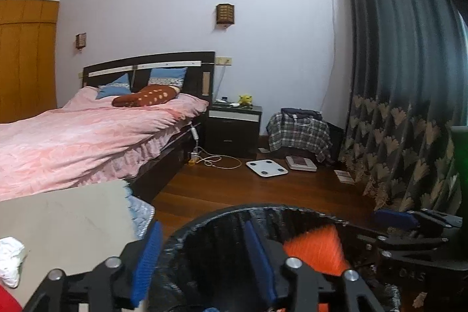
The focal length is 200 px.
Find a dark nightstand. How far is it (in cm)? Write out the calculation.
Location: (232, 126)
Opposite edges: (205, 126), (259, 133)
Apparent span = √((259 - 205)² + (133 - 126)²) = 54 px
True span ≈ 51.0 cm
Depth = focal length × true span / apparent span = 200 × 51.0 / 54 = 188.9 cm
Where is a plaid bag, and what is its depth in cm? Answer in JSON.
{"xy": [299, 129], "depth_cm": 175.7}
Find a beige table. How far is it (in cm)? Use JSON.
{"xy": [53, 219], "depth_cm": 30.9}
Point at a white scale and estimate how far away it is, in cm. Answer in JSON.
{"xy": [265, 168], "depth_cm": 172.6}
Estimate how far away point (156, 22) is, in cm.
189.6
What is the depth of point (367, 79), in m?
1.150
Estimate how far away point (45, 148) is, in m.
0.607
